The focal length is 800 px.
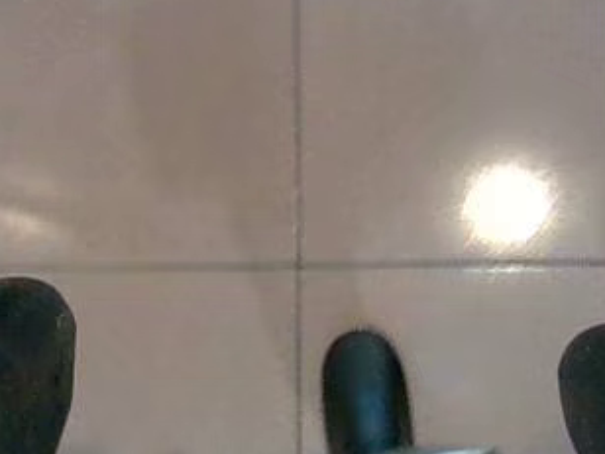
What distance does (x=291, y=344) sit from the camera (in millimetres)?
657

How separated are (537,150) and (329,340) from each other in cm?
22.9

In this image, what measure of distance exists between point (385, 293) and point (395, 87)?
6.67 inches

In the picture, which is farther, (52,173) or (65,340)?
(52,173)

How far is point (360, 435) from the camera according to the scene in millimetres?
630

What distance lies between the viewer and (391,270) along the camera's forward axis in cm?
65.5

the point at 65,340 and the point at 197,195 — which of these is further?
the point at 197,195

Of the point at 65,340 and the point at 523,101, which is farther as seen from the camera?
the point at 523,101

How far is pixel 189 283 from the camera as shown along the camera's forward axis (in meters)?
0.67

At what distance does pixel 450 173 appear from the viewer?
0.66 m

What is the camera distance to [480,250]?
0.65 m

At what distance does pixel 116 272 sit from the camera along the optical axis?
2.203 feet

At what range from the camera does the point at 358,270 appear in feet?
2.15

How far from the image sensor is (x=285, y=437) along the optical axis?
651 mm

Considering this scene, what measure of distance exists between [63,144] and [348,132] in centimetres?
24.2

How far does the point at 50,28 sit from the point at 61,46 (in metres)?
0.02

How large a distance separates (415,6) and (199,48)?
0.598 feet

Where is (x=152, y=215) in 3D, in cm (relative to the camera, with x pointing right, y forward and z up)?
(-12.7, 67.3, 0.9)

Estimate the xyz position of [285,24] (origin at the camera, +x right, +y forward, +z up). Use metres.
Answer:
(-0.015, 0.680, 0.168)

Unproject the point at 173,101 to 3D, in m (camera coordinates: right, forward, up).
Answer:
(-0.109, 0.680, 0.105)

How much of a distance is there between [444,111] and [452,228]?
0.10m
